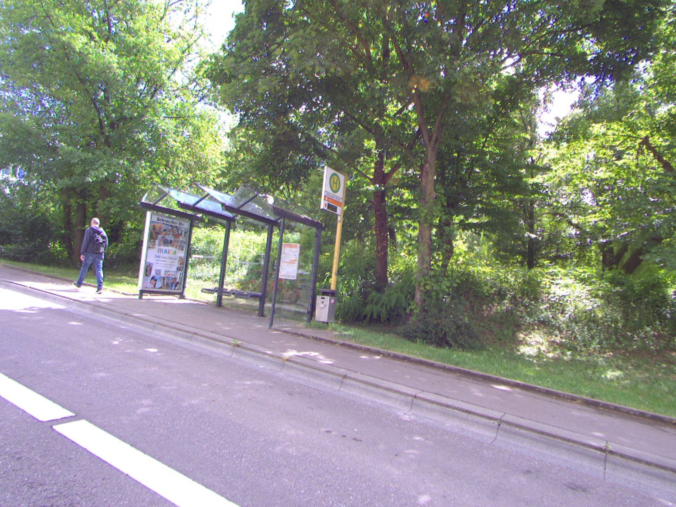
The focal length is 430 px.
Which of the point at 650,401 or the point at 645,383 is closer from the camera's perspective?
the point at 650,401

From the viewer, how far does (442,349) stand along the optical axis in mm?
8889

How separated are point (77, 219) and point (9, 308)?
1274cm

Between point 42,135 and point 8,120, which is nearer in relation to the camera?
point 8,120

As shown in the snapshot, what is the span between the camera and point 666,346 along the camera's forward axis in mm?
9587

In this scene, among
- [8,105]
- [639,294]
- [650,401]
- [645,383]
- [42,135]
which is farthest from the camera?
[8,105]

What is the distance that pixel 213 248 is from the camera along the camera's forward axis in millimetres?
19790

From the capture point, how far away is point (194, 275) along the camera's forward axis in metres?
18.2

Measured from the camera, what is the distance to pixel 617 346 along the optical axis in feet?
32.2

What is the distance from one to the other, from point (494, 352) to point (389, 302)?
3085 millimetres

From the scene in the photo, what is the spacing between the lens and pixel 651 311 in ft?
35.9

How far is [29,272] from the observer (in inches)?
577

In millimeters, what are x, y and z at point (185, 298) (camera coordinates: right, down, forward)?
(-4362, 1236, 12444)

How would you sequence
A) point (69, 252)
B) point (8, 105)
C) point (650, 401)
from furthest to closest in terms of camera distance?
1. point (69, 252)
2. point (8, 105)
3. point (650, 401)

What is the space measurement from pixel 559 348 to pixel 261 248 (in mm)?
11794

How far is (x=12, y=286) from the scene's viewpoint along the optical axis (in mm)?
10873

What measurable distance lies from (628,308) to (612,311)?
15.1 inches

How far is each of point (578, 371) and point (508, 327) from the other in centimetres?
278

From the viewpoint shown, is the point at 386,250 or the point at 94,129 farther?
the point at 94,129

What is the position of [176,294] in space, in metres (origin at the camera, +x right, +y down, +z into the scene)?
(-4.53, 1.11, 12.22)

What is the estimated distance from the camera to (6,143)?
13.5m

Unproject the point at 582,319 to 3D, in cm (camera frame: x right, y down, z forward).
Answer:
(662, 171, 1137)

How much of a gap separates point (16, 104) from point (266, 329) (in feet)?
44.5
